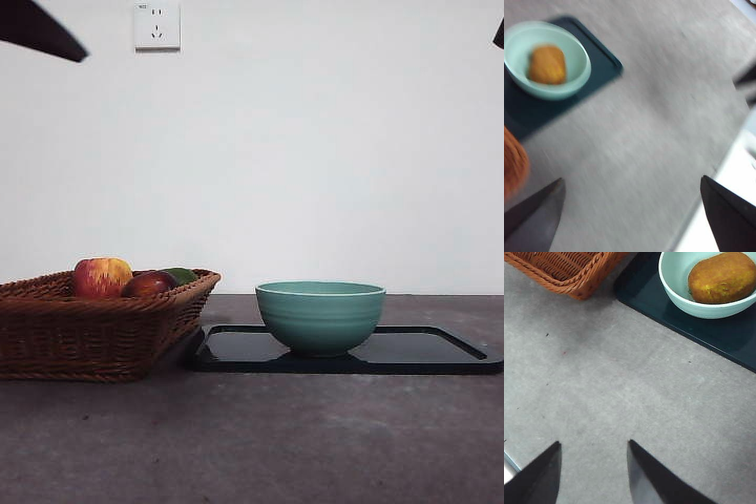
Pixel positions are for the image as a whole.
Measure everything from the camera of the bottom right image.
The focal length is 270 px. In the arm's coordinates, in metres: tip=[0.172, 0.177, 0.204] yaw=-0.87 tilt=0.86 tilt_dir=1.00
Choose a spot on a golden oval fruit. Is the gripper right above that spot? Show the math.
Golden oval fruit: pixel (722, 276)
Where the gripper would land: (648, 484)
Gap right in the image ≈ 0.099 m
Gap up in the image ≈ 0.200 m
Image right, in the arm's axes = (cos(yaw), sin(yaw)) = (cos(-0.87), sin(-0.87)) = (0.645, -0.764)
Image up, in the arm's axes = (-sin(yaw), cos(yaw)) = (0.764, 0.645)
Move = gap right · image right + gap up · image up = 0.099 · (0.645, -0.764) + 0.200 · (0.764, 0.645) = (0.217, 0.053) m
New position = tip + move = (0.172, 0.177) + (0.217, 0.053) = (0.389, 0.230) m
Length of the move = √(0.217² + 0.053²) = 0.223 m
Lined up (within 0.02 m)? 0.223 ≥ 0.02, so no
